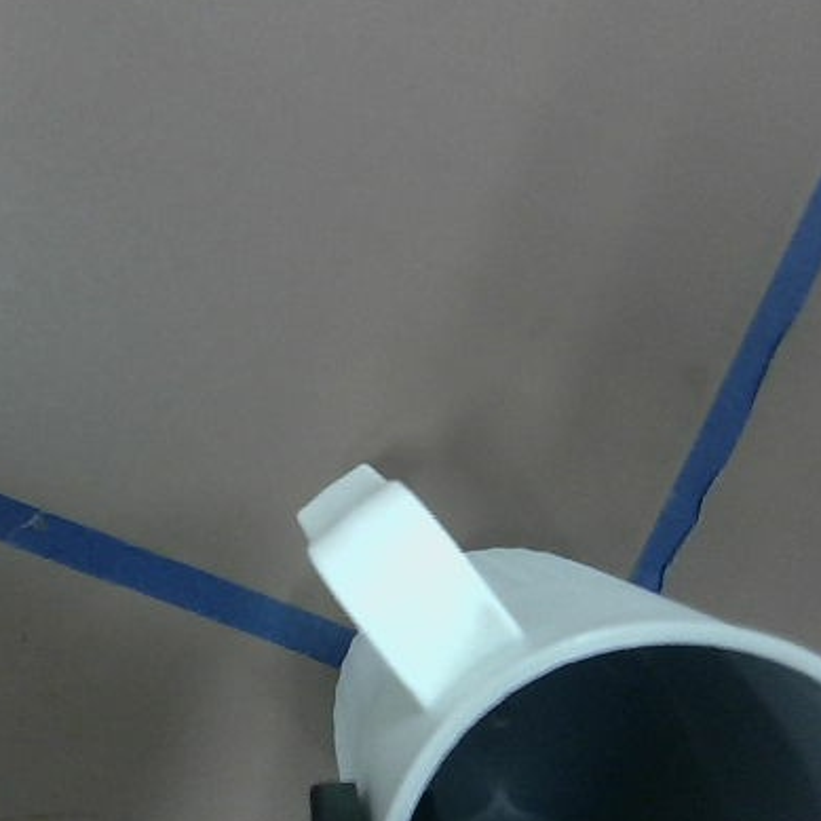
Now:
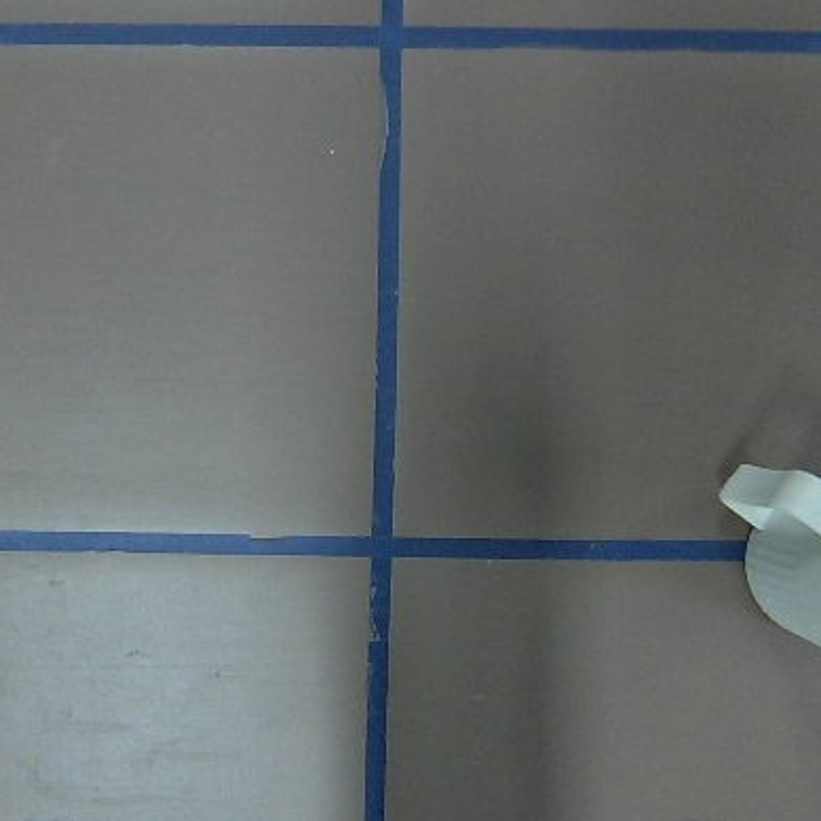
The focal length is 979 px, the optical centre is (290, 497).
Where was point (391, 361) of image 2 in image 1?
out of view
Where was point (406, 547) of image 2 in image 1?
out of view
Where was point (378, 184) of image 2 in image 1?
out of view
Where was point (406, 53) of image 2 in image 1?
out of view
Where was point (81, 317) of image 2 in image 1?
out of view
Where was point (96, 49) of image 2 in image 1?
out of view
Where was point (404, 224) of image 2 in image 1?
out of view
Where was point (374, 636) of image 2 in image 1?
out of view
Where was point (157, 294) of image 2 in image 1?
out of view
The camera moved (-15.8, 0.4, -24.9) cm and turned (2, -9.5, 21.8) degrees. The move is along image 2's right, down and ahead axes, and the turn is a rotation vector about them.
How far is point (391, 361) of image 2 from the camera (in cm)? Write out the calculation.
In image 1: out of view, so can't triangulate
Depth by eye ≈ 46.8 cm
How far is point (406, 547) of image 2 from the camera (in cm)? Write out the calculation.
In image 1: out of view, so can't triangulate
Depth by eye ≈ 47.5 cm
